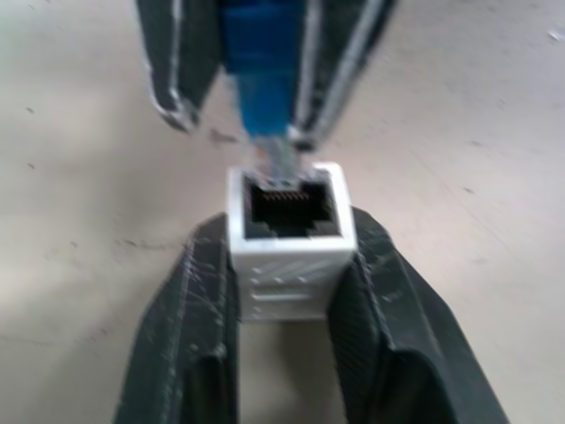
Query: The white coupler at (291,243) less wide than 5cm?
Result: Yes.
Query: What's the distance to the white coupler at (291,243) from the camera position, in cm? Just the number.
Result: 7.0
